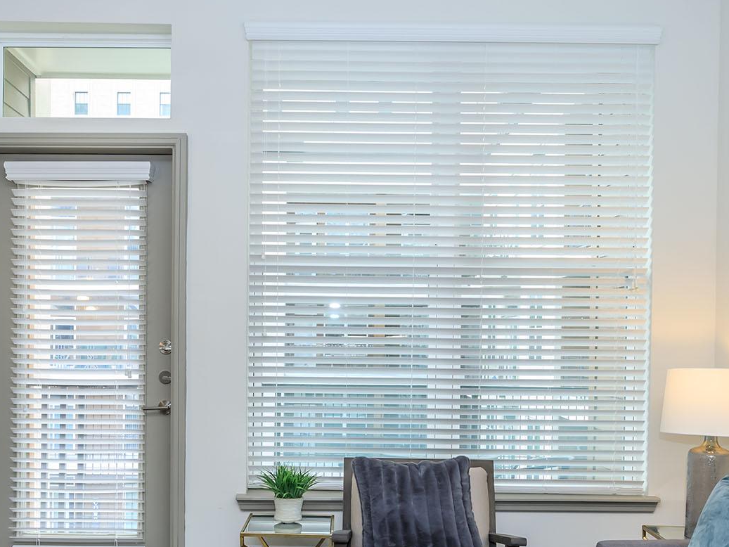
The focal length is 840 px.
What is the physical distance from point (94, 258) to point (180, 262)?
1.48ft

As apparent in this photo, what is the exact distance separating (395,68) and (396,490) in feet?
6.22

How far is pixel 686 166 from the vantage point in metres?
3.97

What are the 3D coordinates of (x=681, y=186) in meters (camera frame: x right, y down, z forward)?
(1.44, -0.38, 3.96)

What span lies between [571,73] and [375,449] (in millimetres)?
1932

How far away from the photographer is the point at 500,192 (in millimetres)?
3906

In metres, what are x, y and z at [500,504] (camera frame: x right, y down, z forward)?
(0.62, 1.06, 3.77)

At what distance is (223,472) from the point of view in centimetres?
375

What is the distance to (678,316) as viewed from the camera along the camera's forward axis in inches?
154

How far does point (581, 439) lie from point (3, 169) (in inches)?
116

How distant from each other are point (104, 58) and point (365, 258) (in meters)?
1.56

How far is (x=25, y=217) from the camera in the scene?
390 cm

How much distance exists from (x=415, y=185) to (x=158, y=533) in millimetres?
2016

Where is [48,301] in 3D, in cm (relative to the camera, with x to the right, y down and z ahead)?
(-148, 14, 387)

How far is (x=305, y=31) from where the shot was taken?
389cm

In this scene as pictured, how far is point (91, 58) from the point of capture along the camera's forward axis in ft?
13.2

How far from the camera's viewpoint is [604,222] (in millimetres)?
3924

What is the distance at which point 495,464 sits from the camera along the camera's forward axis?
151 inches
